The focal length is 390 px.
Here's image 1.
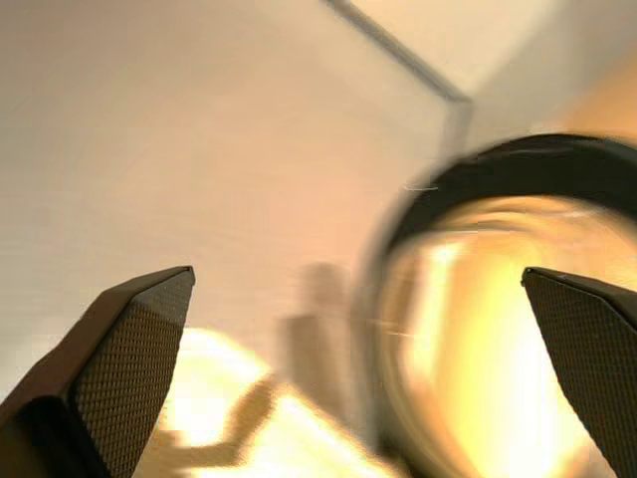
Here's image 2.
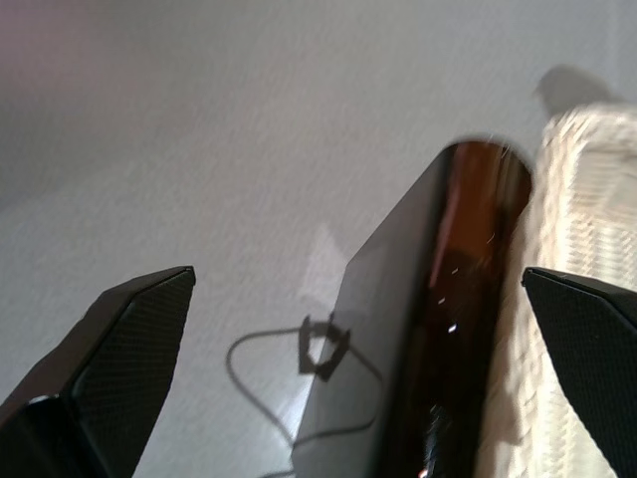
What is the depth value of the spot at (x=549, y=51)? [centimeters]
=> 71.0 cm.
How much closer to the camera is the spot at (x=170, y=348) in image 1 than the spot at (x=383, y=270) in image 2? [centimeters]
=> 23.3 cm.
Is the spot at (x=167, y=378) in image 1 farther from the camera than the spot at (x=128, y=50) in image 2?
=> Nope.
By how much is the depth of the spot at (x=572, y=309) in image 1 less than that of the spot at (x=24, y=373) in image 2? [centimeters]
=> 47.9 cm.
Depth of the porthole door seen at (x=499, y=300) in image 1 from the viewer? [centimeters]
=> 33.9 cm.
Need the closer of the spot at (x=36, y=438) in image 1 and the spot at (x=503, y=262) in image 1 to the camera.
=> The spot at (x=36, y=438) in image 1.
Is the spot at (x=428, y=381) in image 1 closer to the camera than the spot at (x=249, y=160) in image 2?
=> Yep.
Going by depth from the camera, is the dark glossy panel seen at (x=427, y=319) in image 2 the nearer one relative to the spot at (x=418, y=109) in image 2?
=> Yep.
